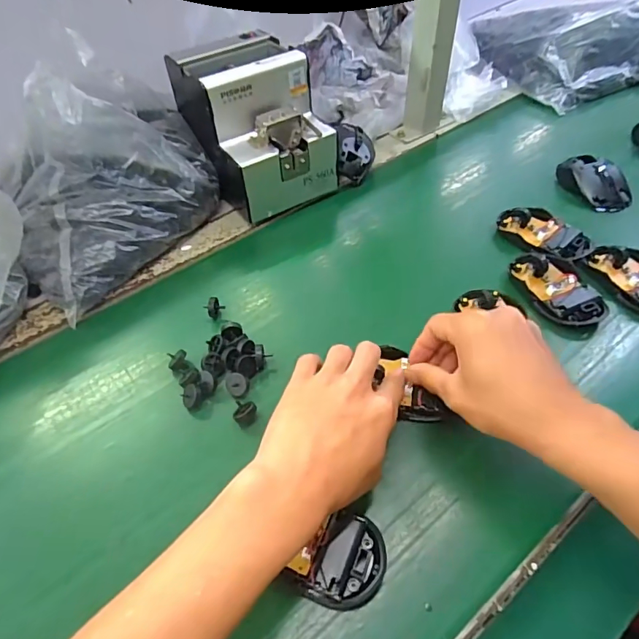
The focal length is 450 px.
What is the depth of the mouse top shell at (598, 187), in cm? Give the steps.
Opposite edges: (565, 160), (630, 205)
Physical span: about 9.3 cm
Apparent span = sqrt((630 - 565)^2 + (205 - 160)^2) = 79 px
Depth = focal length * physical span / apparent span = 450 * 9.3 / 79 = 53.0 cm
